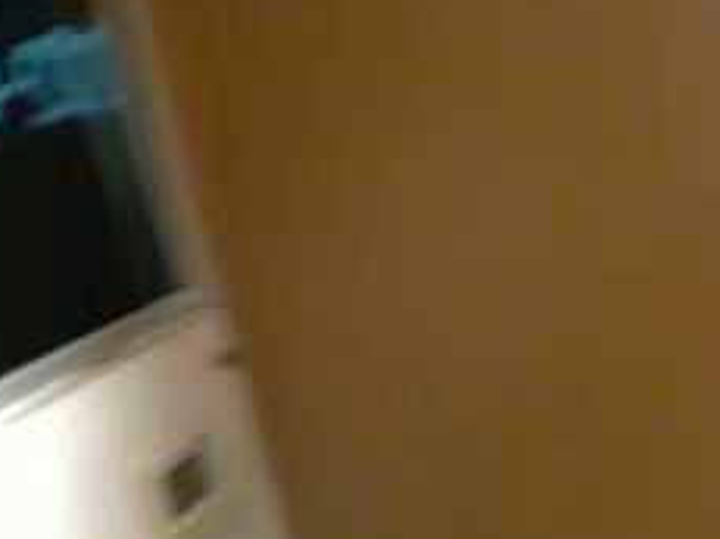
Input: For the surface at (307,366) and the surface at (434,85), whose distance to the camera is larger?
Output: surface at (307,366)
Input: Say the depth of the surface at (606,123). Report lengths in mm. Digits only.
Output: 922
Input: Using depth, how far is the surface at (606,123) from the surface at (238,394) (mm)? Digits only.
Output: 524
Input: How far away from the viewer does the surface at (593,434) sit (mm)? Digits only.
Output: 1015
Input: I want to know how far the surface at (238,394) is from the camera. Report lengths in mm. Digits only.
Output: 1190
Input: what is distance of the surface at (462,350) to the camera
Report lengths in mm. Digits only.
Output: 1046
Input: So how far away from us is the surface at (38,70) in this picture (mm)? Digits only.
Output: 1058
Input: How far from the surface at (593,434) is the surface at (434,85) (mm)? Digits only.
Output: 373
